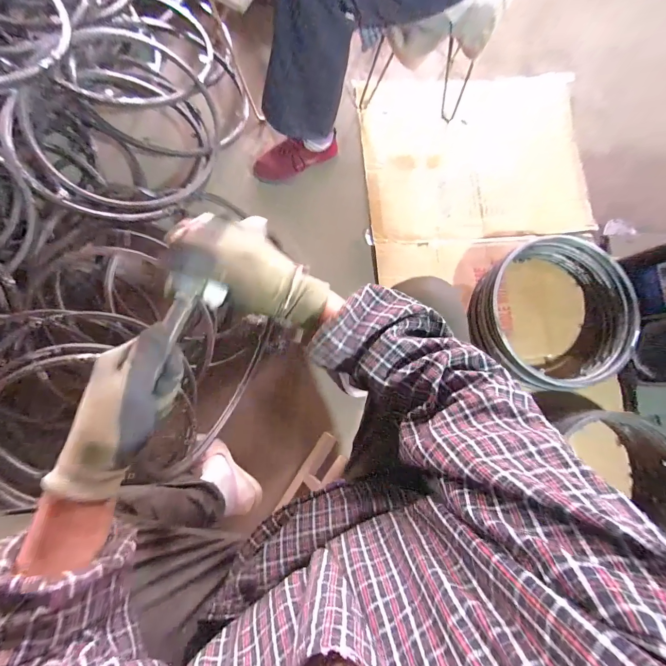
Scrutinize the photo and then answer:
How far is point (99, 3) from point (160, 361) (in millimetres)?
1133

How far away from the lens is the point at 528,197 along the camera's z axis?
3.304 feet

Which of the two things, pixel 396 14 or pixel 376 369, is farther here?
pixel 396 14

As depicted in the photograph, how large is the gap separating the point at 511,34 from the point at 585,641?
1793 millimetres

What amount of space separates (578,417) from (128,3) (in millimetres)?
1625

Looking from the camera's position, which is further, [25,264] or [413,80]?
[413,80]

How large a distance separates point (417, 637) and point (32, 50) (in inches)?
48.64

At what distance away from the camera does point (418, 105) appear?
100.1 centimetres

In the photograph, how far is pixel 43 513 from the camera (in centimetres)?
24.8

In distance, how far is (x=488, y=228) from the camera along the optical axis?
105.7cm

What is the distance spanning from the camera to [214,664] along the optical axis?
26.2 centimetres

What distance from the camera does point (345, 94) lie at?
100.2 cm

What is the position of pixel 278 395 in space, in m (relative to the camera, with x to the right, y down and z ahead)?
(-0.142, 0.163, 0.804)

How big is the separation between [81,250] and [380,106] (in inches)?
38.51

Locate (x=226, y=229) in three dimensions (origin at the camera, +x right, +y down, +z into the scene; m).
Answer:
(-0.108, -0.105, 0.315)

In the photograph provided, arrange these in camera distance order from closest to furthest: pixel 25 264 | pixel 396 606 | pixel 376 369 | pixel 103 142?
pixel 396 606 < pixel 376 369 < pixel 25 264 < pixel 103 142

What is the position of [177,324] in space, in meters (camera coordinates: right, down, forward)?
(-0.149, -0.008, 0.299)

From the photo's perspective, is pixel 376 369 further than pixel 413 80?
No

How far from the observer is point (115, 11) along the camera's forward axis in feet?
2.76

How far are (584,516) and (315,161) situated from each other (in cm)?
97.5

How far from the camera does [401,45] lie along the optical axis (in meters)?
0.78

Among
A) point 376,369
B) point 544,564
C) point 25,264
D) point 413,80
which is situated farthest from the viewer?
point 413,80

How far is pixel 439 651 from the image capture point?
7.09 inches
